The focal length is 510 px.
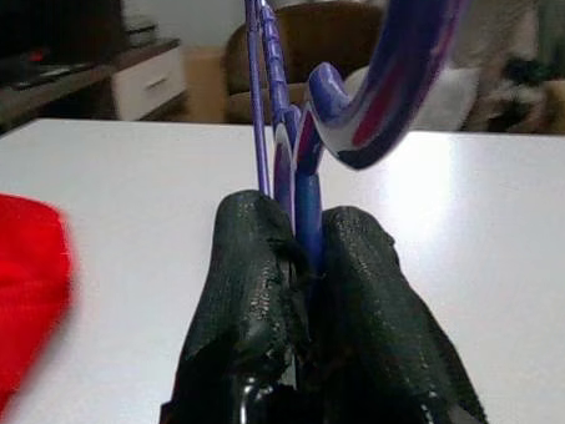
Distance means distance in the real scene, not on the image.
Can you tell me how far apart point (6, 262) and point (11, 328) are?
2.30 inches

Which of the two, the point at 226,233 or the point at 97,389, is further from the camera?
the point at 97,389

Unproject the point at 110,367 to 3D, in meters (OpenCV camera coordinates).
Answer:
(-0.102, 0.092, 0.301)

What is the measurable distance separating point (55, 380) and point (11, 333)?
0.037m

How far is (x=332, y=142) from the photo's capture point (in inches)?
2.63

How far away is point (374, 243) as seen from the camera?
79 millimetres

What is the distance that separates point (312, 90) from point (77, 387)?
274mm

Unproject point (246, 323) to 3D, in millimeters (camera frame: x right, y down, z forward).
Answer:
(-4, 13, 61)

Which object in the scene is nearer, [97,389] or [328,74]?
[328,74]

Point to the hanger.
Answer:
[291, 155]

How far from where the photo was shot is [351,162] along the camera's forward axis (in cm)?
6.7

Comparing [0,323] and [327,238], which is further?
[0,323]

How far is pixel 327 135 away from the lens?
67mm

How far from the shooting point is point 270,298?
0.214 ft

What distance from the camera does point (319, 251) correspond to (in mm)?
81

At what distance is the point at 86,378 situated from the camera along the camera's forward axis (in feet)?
0.963

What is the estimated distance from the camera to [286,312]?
6.5 centimetres

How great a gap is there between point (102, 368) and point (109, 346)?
0.019 m
